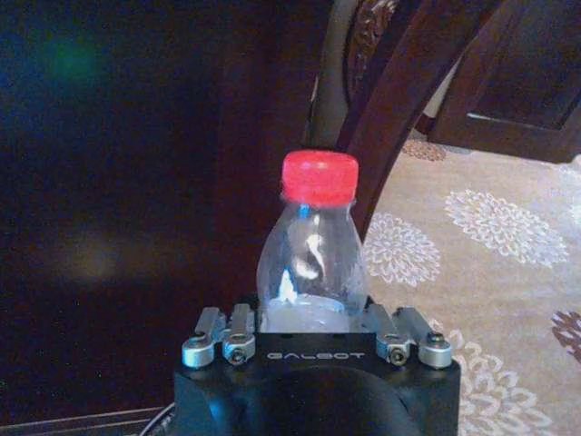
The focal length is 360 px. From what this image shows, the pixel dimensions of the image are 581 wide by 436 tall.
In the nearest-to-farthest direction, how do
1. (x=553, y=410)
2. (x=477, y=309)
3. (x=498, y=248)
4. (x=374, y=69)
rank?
(x=374, y=69) < (x=553, y=410) < (x=477, y=309) < (x=498, y=248)

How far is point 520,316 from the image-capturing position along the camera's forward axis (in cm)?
93.7

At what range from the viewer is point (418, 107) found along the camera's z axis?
0.368 meters

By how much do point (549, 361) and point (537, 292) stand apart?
9.99 inches

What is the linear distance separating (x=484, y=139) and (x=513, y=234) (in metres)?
0.768

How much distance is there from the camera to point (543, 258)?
1177mm

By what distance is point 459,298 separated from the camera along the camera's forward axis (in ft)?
3.110

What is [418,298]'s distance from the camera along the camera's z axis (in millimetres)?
918

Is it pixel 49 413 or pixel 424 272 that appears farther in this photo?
pixel 424 272

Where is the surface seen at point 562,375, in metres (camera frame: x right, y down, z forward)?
(0.637, 0.359, 0.816)

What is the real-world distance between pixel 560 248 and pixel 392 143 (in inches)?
47.89

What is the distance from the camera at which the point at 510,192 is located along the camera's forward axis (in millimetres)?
1530

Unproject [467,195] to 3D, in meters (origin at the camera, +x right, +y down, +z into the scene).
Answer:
(0.727, -0.100, 1.419)

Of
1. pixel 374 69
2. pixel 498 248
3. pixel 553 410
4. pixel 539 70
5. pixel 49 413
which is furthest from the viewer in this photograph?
pixel 539 70

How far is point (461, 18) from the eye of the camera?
0.999 ft

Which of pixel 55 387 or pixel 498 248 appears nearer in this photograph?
pixel 55 387

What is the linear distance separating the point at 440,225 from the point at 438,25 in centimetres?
100.2

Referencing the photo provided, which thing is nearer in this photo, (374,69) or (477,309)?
(374,69)

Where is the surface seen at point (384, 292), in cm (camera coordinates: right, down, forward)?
(25.2, 18.4, 91.4)

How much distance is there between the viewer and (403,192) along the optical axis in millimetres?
1338

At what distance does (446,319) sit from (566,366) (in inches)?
11.40

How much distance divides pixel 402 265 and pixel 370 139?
2.293ft

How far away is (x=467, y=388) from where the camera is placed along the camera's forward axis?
0.742 metres
